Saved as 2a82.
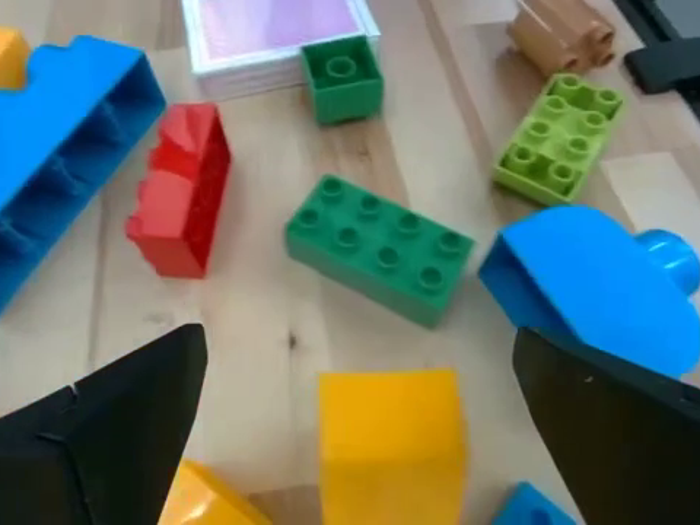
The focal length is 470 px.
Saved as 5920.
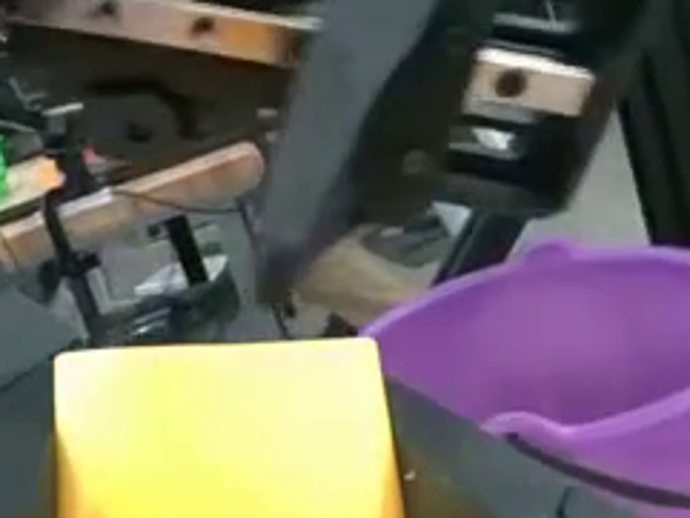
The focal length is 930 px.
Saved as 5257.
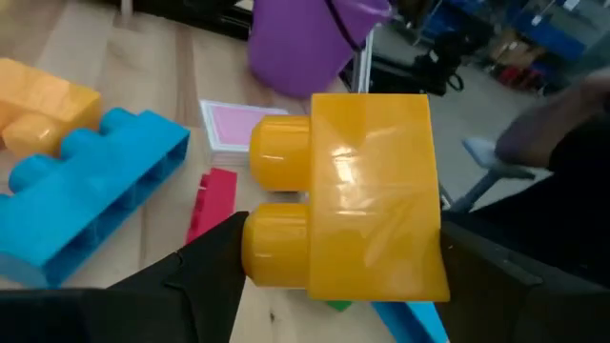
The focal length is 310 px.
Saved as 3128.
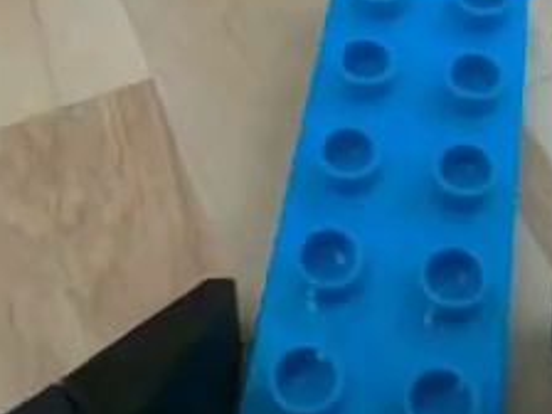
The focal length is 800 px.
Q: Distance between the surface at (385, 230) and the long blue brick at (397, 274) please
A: 6 mm.
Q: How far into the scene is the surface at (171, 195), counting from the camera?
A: 121 mm.
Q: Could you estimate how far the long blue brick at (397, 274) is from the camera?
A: 100 mm.
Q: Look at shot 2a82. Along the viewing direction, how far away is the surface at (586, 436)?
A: 85 mm.
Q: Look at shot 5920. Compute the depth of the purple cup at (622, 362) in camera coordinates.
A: 457 mm.
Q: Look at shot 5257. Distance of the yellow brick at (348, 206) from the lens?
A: 91 mm.
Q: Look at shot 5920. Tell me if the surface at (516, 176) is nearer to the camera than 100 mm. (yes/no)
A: No.
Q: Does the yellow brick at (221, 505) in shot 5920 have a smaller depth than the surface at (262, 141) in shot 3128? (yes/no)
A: Yes.
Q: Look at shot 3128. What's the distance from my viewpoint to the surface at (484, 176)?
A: 106 mm.
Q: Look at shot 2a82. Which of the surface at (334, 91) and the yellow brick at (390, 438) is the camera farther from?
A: The surface at (334, 91).
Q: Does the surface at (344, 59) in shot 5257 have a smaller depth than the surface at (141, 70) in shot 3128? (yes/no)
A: No.
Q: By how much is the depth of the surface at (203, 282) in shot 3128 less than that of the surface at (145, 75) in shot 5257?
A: 194 mm.
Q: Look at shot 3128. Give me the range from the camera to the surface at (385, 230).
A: 104 mm.
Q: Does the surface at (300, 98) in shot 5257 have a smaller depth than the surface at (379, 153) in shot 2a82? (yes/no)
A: No.
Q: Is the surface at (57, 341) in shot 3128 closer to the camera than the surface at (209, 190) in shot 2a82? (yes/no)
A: Yes.
